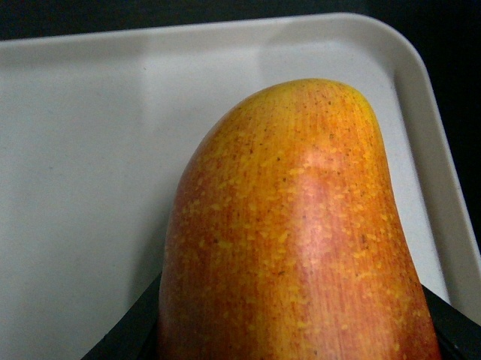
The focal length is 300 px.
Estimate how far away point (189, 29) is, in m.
0.13
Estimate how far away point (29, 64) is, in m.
0.13
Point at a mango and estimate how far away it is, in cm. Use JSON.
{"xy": [301, 241], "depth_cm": 5.4}
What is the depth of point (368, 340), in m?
0.05
